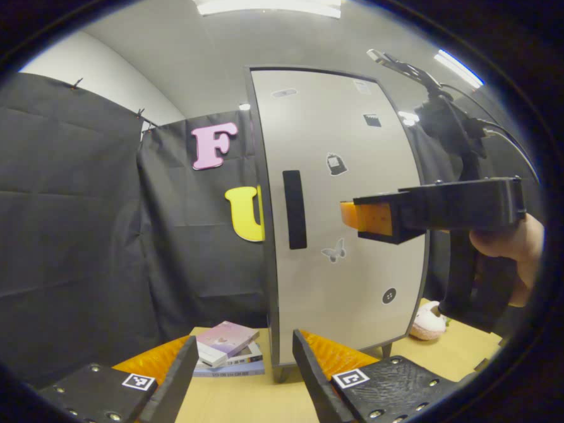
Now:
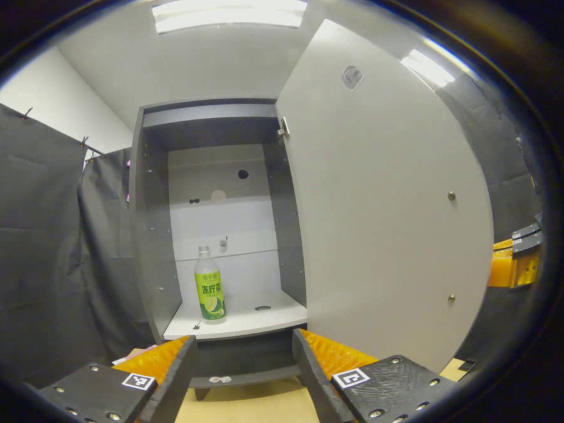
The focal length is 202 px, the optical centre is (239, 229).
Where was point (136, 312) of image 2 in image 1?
[202, 286]
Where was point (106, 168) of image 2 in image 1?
[167, 138]
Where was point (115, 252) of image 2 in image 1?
[181, 221]
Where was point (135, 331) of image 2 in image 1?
[196, 308]
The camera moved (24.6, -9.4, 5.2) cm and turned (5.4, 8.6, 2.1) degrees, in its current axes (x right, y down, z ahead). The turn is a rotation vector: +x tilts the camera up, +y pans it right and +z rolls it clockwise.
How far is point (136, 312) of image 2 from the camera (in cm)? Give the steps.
In image 1: (202, 286)
Lens distortion: too large to triangulate
Depth ≈ 105.8 cm
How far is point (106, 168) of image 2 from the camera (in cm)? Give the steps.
In image 1: (167, 138)
Lens distortion: too large to triangulate
Depth ≈ 120.3 cm
